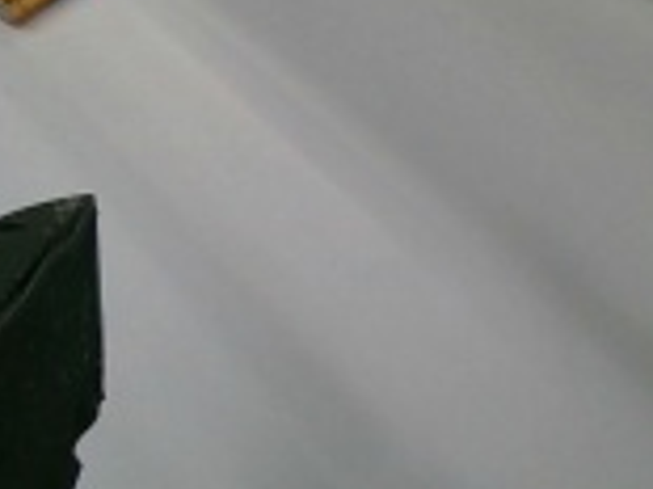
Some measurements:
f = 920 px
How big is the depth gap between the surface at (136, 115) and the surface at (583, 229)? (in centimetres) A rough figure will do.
3 cm.
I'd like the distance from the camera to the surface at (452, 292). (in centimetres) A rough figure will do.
19 cm.
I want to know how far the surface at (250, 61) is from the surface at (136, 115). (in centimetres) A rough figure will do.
3 cm.
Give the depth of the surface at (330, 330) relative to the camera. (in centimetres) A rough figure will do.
19 cm.
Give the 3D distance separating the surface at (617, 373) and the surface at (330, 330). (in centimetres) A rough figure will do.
6 cm.
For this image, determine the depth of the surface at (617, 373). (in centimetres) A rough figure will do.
18 cm.
